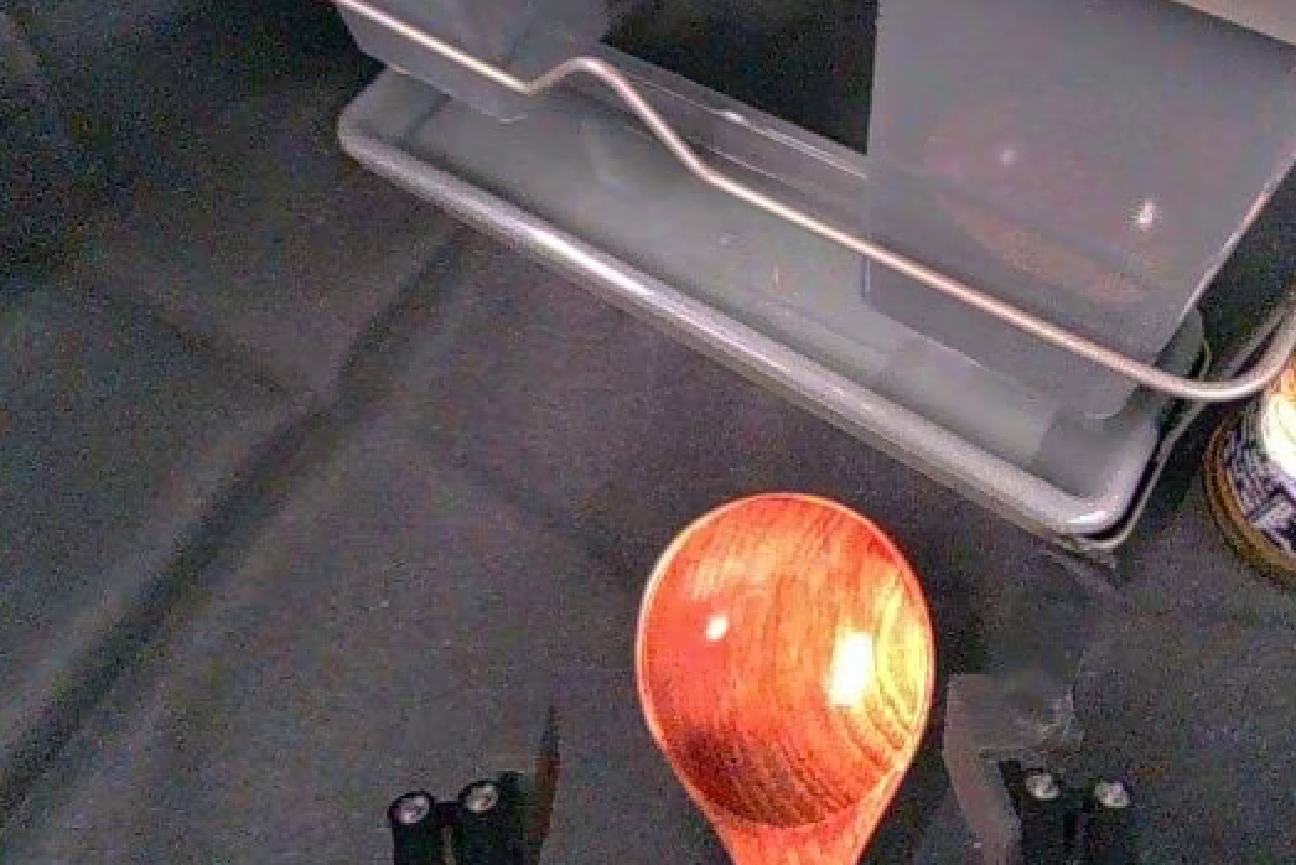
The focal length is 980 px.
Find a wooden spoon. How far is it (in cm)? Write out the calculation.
Pixel: (781, 625)
Edges: (643, 702), (928, 702)
Span in the image = 928 - 643 = 285 px
Physical span ≈ 5.7 cm
Depth = focal length · physical span / span in the image = 980 · 5.7 / 285 = 19.6 cm
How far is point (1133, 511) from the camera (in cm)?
21.6
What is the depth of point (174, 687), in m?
0.235
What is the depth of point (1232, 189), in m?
0.127
